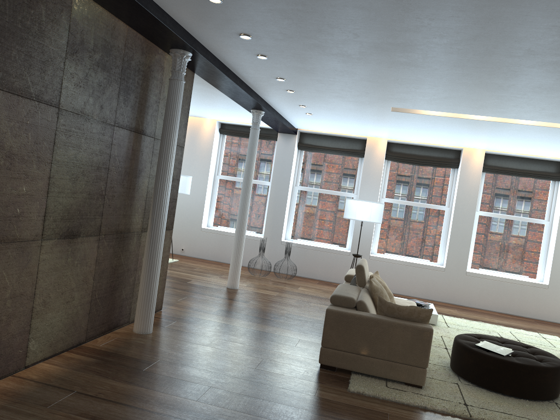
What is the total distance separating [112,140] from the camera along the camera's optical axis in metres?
4.39

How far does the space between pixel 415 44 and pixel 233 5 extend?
1.53 metres

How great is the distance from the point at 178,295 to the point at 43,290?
3.13m

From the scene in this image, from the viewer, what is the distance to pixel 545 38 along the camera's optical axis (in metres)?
3.51

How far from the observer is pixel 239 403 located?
3653 millimetres

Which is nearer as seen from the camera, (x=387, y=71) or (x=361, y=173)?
(x=387, y=71)

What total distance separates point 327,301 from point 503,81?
4.44 m

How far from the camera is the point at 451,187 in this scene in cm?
970

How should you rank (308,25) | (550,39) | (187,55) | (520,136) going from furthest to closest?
(520,136)
(187,55)
(308,25)
(550,39)

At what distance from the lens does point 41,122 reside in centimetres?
349

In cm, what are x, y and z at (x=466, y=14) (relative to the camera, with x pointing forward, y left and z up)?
(331, -127, 133)

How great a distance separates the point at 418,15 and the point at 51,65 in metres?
2.66

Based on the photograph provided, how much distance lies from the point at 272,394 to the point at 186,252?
6.97m

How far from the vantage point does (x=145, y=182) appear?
509cm

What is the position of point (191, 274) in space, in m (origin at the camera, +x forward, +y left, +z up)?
(8.56, 1.57, -1.13)

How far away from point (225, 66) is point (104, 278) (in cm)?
272

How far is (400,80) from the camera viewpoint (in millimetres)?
5170

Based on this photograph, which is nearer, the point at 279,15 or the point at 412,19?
the point at 412,19

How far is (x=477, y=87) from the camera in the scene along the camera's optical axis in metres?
5.04

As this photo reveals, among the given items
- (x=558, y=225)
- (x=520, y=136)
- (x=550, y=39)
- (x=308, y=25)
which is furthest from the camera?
(x=558, y=225)

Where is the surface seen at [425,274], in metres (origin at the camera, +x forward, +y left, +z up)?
(9.46, -2.84, -1.26)

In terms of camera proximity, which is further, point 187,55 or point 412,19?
point 187,55

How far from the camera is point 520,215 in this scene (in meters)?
9.43
